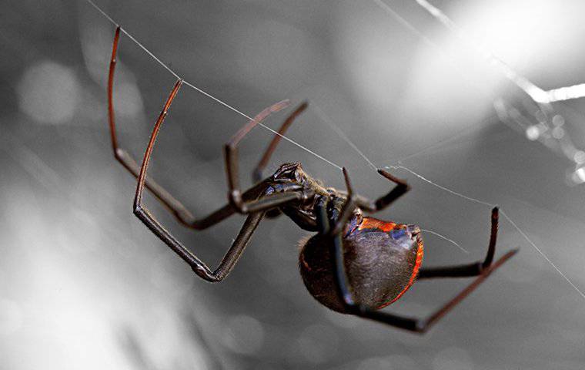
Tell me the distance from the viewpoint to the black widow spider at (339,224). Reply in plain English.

The black widow spider at (339,224) sits 6.6 centimetres from the camera.

